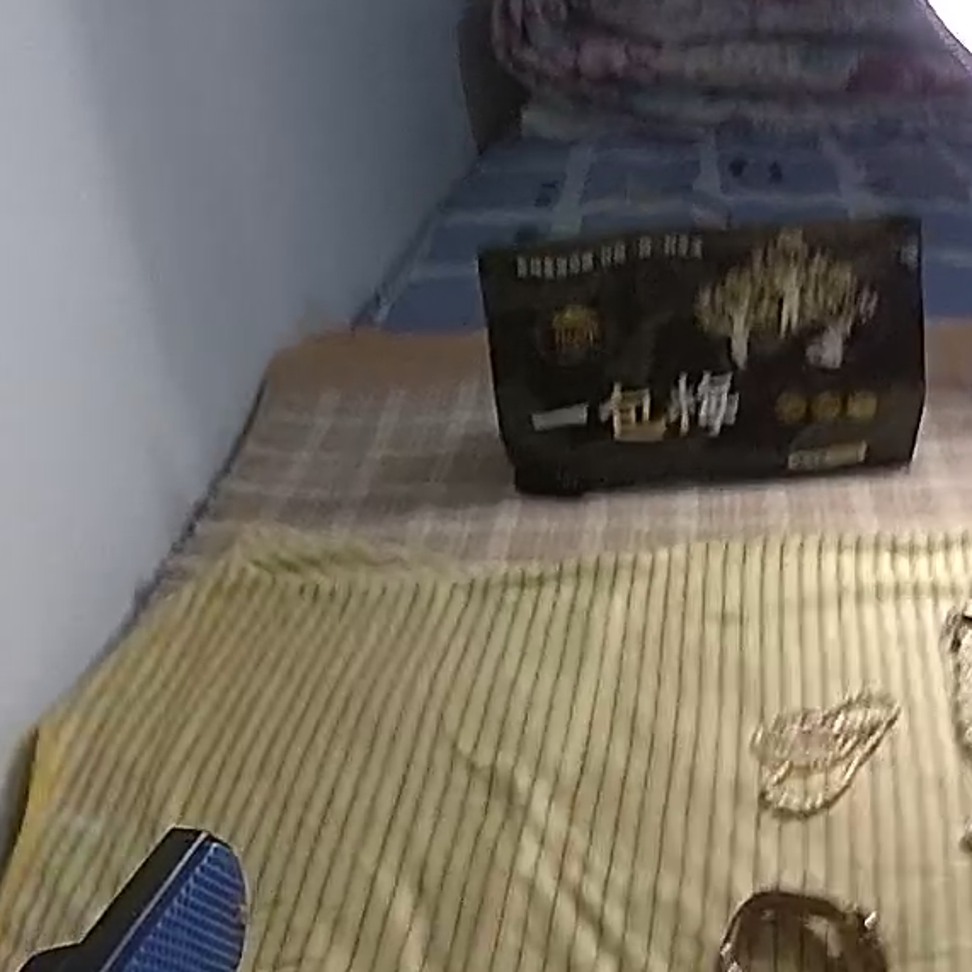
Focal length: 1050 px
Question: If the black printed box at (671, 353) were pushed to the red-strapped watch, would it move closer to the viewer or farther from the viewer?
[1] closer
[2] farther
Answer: 1

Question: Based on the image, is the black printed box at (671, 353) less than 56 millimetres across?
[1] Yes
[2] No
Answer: 2

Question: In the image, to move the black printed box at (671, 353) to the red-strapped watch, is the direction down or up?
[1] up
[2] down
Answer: 2

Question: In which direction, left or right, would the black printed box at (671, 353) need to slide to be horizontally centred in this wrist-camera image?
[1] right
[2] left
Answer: 2

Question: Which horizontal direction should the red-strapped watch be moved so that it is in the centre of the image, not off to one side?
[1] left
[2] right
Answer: 1

